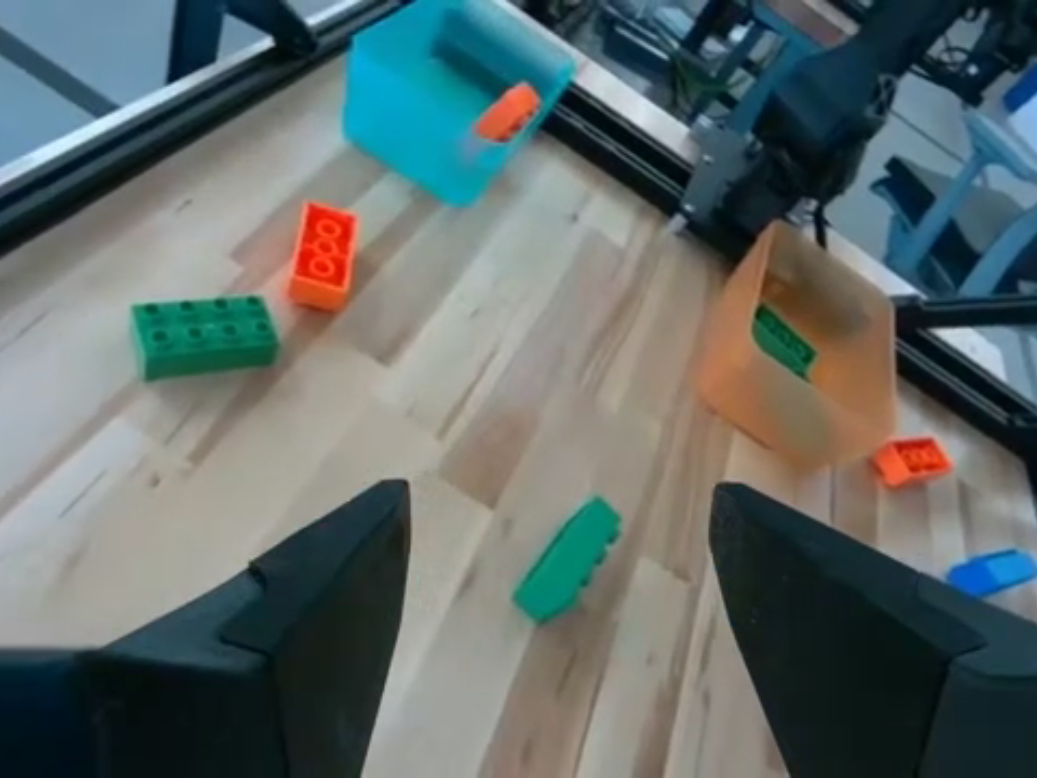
[request] For a two-finger grasp, how wide is the green block at (195, 336)? Use mm. Return JSON.
[reply] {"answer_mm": 37}
[request] What depth does the camera see the blue block at (997, 571) at? Use mm. Return JSON.
[reply] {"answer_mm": 508}
[request] What's the camera depth reading for the green block at (195, 336)? Use mm. Return JSON.
[reply] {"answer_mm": 343}
